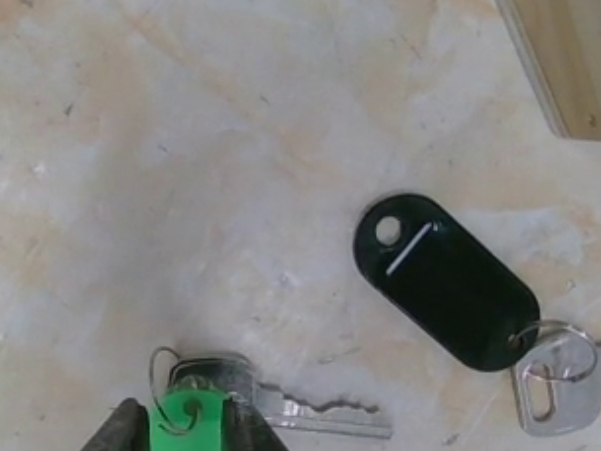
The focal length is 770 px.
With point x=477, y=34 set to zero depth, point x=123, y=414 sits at -41mm.
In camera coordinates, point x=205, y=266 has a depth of 161mm.
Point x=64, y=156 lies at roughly 151mm from the camera.
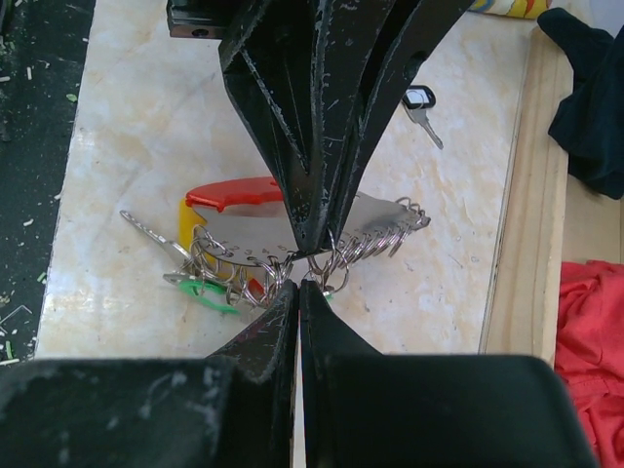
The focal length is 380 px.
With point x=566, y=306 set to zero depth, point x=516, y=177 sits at 72mm.
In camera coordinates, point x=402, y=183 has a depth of 312mm.
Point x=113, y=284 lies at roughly 189mm from the camera.
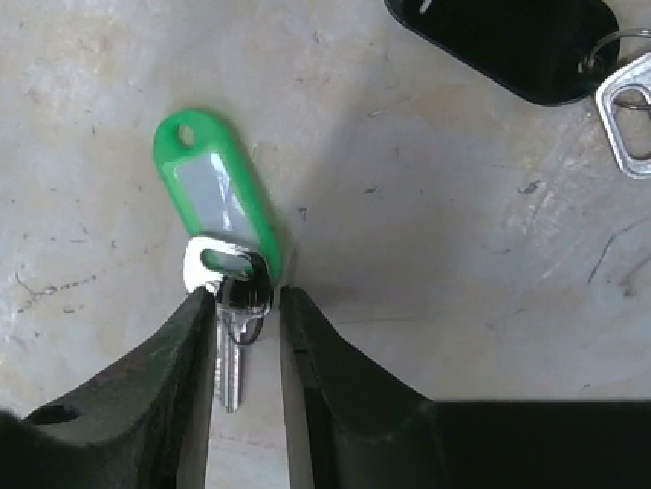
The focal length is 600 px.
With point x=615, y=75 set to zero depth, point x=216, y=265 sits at 29mm.
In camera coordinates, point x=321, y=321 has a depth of 117mm.
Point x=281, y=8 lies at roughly 128mm from the camera.
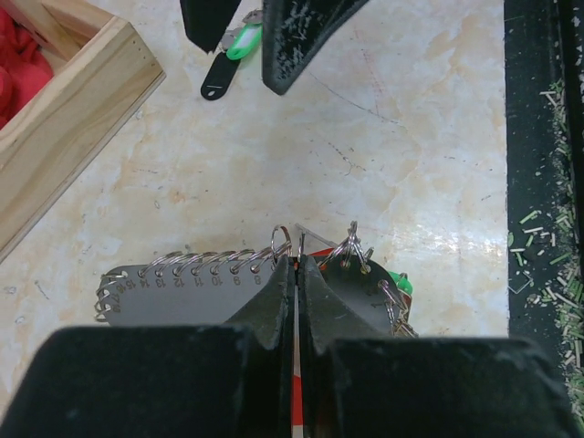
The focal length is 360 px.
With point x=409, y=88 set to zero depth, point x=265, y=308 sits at -152mm.
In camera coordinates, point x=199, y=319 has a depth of 166mm.
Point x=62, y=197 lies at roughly 265mm from the camera.
